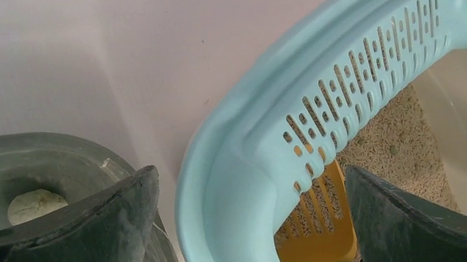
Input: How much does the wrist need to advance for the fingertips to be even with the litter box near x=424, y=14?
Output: around 12.3 centimetres
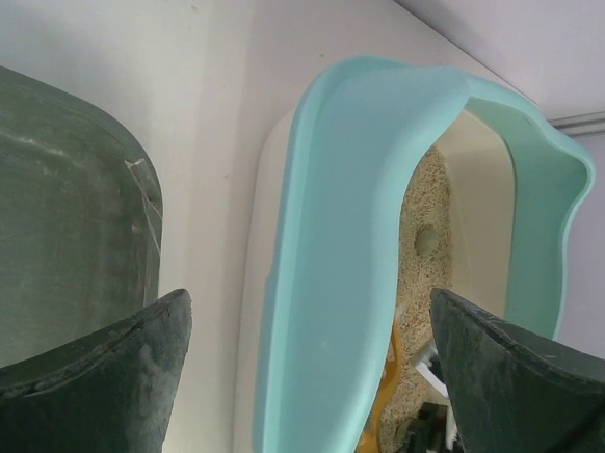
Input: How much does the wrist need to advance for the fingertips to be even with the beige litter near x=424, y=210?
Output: around 27.1 centimetres
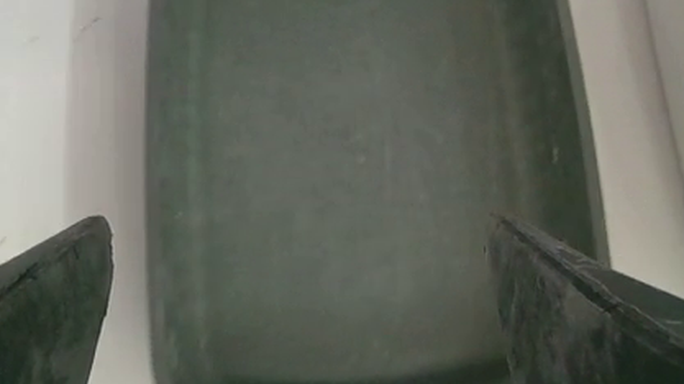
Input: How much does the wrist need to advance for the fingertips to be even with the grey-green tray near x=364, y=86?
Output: around 23.2 centimetres
